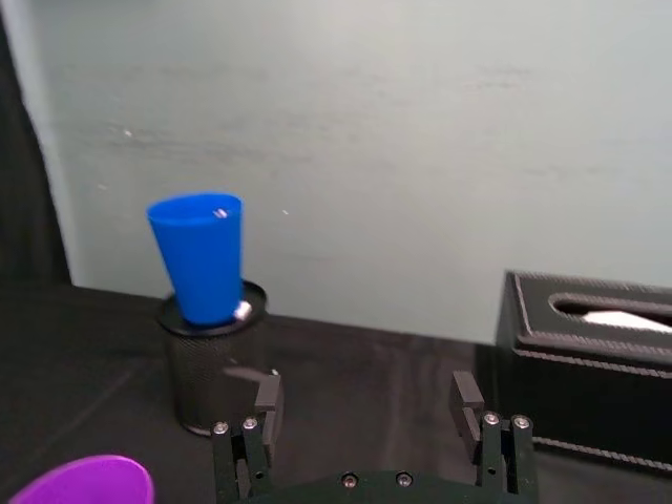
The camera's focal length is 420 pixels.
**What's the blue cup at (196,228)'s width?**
2.0 inches

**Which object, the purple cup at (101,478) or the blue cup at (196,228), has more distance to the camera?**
the blue cup

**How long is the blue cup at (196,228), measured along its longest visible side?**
3.8 inches

